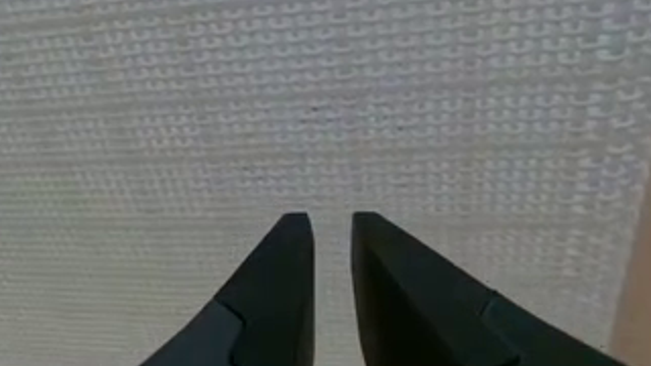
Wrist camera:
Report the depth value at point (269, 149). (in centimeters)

Around 18.6 centimeters.

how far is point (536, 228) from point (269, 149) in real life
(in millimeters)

Best guess: 77 millimeters.

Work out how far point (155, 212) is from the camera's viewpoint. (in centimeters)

Somewhere near 20.9 centimeters.

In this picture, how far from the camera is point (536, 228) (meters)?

Somewhere near 0.190 meters.

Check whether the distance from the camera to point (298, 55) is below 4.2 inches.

no

